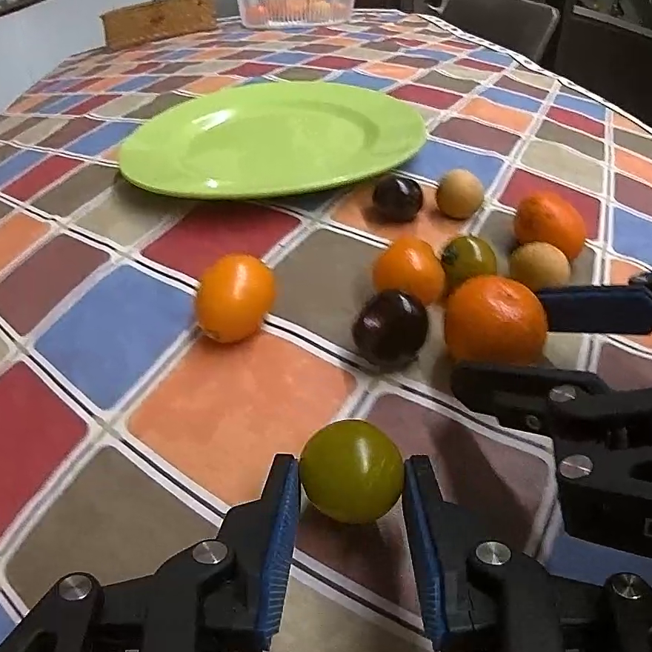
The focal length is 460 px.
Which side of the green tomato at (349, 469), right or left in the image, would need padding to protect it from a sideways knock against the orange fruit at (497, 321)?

right

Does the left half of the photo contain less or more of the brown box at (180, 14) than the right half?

more

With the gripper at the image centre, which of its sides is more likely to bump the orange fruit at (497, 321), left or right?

right

